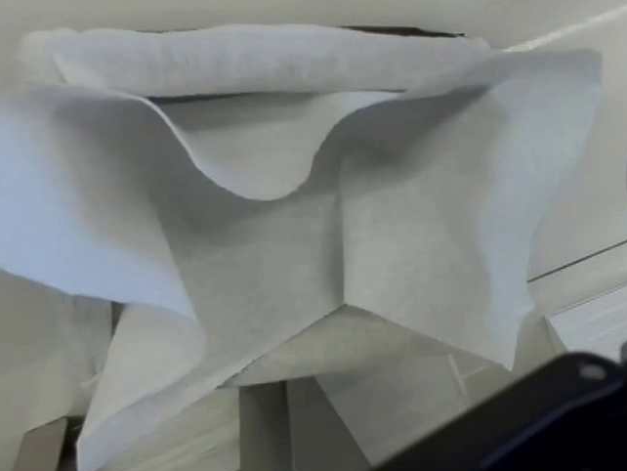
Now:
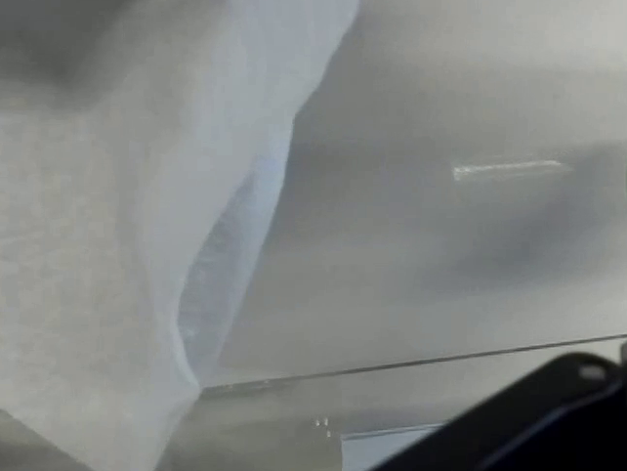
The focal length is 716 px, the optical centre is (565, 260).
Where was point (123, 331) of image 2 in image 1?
[472, 287]
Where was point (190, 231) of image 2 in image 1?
[516, 233]
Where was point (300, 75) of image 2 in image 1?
[569, 156]
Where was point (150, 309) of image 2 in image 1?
[490, 273]
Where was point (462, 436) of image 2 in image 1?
on the gripper
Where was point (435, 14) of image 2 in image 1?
[554, 47]
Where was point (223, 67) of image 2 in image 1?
[516, 153]
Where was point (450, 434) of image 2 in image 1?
on the gripper
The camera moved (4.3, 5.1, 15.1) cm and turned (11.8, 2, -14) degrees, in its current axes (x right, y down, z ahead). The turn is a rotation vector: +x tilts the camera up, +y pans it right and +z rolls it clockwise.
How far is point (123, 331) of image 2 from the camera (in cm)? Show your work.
Same point in image 1: (472, 287)
Lens distortion: small
Corrected for the turn = (472, 287) rotated by (-11.8, -2, 14) degrees = (422, 409)
Shift in x = 422 - 123 = 299 px
Pixels from centre = 422 - 565 = -143 px
Depth = (focal length · move right - pixels from centre · move ahead) / shift = (716 · 4.3 - (-143) · 15.1) / 299 = (3078.8 - (-2159.3)) / 299 = 5238.1 / 299 = 17.5 cm
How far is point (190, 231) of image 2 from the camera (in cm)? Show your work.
Same point in image 1: (516, 233)
Lens distortion: small
Corrected for the turn = (516, 233) rotated by (-11.8, -2, 14) degrees = (480, 366)
Shift in x = 480 - 190 = 290 px
Pixels from centre = 480 - 565 = -85 px
Depth = (focal length · move right - pixels from centre · move ahead) / shift = (716 · 4.3 - (-85) · 15.1) / 290 = (3078.8 - (-1283.5)) / 290 = 4362.3 / 290 = 15.0 cm
